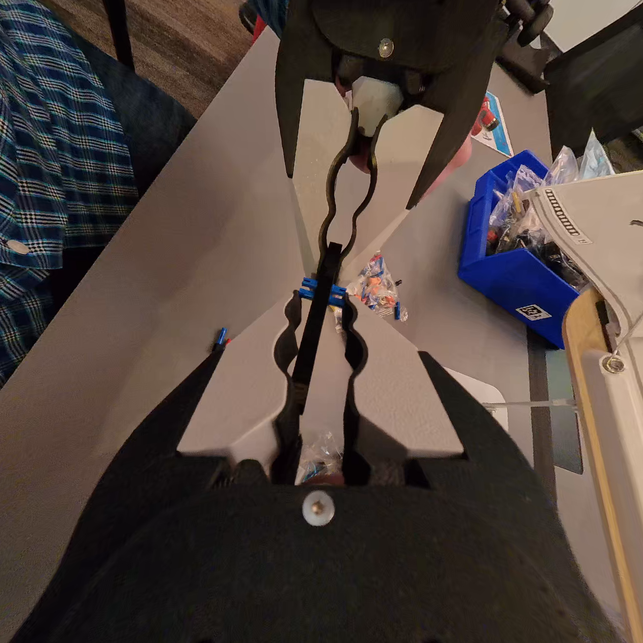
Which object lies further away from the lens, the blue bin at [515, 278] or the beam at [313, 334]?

the blue bin

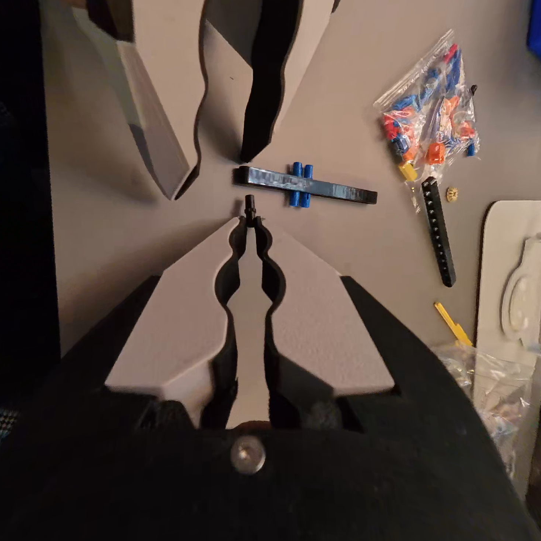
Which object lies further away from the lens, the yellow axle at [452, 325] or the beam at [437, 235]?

the yellow axle

